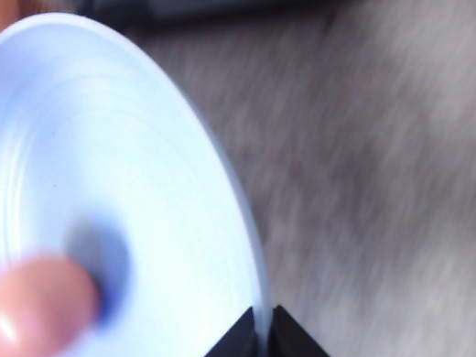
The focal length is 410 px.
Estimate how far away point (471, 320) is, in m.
0.149
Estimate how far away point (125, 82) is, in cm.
14.1
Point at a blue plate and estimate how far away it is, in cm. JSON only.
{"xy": [94, 164], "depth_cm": 17.1}
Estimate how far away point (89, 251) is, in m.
0.185
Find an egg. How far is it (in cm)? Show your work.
Position in the image: (33, 308)
Edges: (7, 269), (62, 348)
Apparent size = sqrt((62 - 7)**2 + (348 - 269)**2) = 96 px
Actual size ~ 4.0 cm
Depth = focal length * actual size / apparent size = 410 * 4.0 / 96 = 17.1 cm
